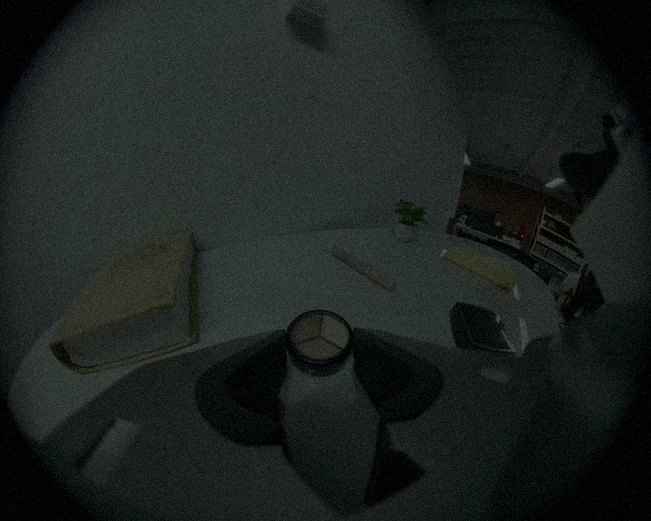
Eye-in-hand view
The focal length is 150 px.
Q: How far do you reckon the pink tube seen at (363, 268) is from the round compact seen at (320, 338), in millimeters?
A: 136 mm
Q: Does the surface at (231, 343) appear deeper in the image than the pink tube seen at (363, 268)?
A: no
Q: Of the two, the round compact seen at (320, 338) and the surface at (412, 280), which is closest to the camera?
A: the round compact seen at (320, 338)
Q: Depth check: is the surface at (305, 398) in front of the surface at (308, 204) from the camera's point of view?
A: yes
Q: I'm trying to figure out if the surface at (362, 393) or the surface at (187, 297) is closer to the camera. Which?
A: the surface at (362, 393)
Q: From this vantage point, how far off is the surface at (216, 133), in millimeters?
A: 192 mm
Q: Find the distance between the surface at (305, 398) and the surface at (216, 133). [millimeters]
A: 372 mm
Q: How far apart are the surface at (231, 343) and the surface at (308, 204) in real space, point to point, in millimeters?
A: 325 mm
